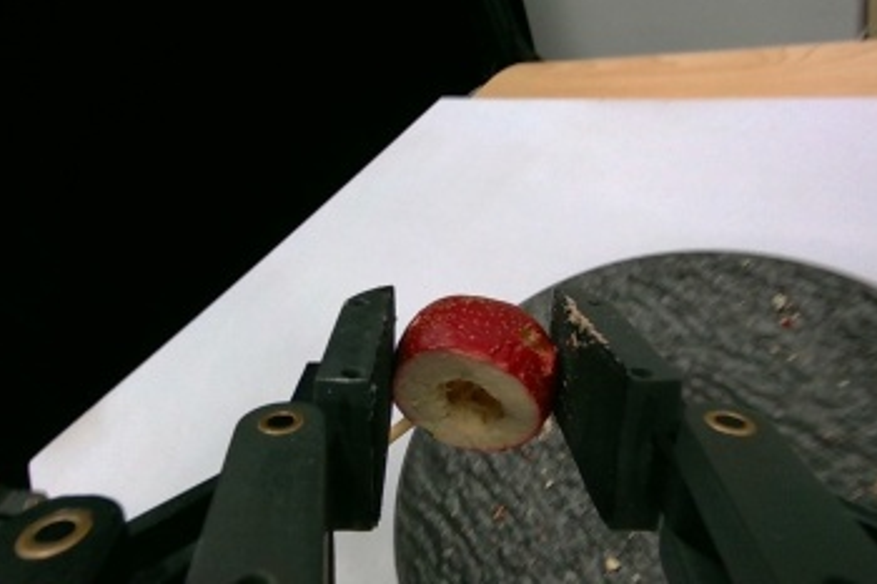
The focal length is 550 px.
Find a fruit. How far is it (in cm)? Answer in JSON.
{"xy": [477, 352], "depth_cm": 8.4}
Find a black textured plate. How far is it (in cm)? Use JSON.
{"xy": [790, 342], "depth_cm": 20.5}
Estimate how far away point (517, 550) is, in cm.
20.5
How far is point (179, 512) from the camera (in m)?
0.063
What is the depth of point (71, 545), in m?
0.052
